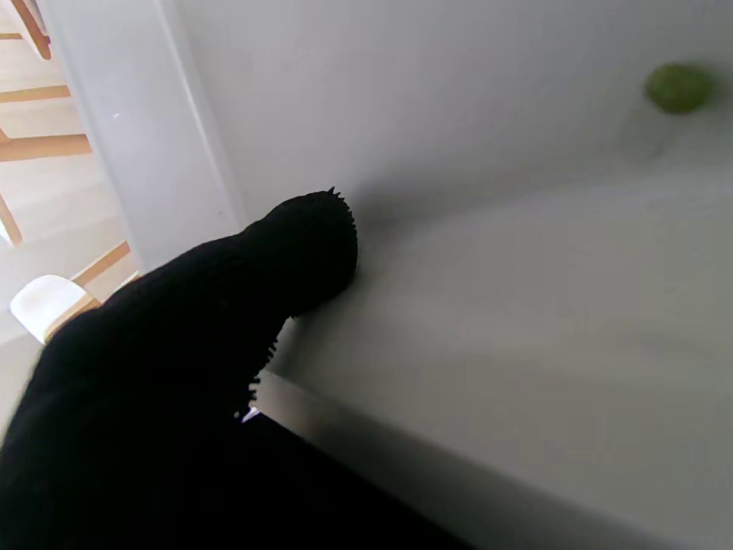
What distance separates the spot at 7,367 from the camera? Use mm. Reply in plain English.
The z-distance from the camera to the spot at 7,367 is 275 mm.
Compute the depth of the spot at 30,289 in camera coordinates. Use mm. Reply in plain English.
In camera coordinates, the spot at 30,289 has a depth of 299 mm.
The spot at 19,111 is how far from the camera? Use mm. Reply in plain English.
Judging by eye, the spot at 19,111 is 328 mm from the camera.
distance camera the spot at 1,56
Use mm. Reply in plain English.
The spot at 1,56 is at a depth of 332 mm.
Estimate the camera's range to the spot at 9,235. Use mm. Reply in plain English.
The spot at 9,235 lies at roughly 297 mm from the camera.
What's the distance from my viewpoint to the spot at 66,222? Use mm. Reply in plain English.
Measured from the camera, the spot at 66,222 is 329 mm away.
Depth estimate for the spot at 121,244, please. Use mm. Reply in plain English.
The spot at 121,244 lies at roughly 354 mm from the camera.
